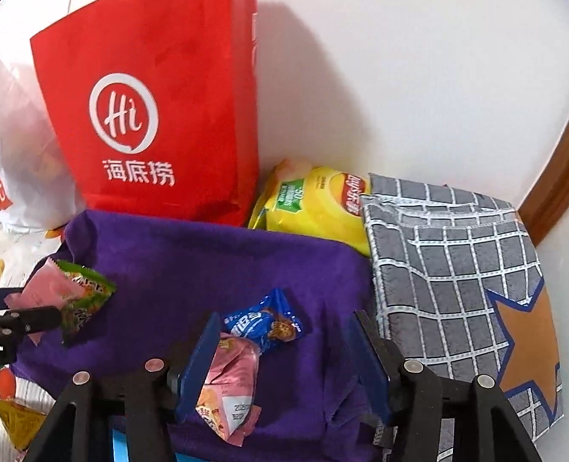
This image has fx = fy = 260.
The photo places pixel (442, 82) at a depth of 22.8 cm.
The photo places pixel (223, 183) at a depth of 23.2 cm.
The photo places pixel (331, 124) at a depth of 29.5 cm.
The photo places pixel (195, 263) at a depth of 26.0 cm.
